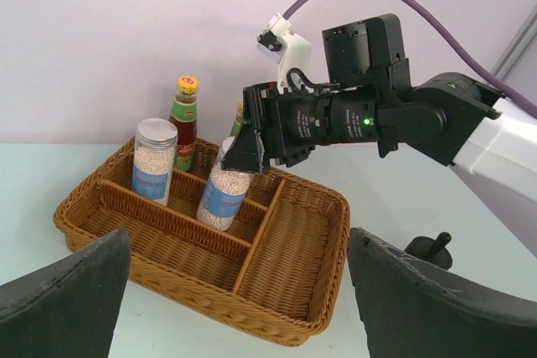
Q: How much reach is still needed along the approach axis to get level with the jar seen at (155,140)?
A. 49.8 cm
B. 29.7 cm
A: B
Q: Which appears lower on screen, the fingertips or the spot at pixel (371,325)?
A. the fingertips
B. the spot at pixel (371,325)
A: B
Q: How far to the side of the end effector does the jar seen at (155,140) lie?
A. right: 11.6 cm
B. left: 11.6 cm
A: B
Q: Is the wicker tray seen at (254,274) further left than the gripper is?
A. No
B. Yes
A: A
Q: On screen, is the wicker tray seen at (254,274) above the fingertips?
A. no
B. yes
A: A
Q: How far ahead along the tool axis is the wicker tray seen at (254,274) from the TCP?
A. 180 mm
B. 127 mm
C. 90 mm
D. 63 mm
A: A
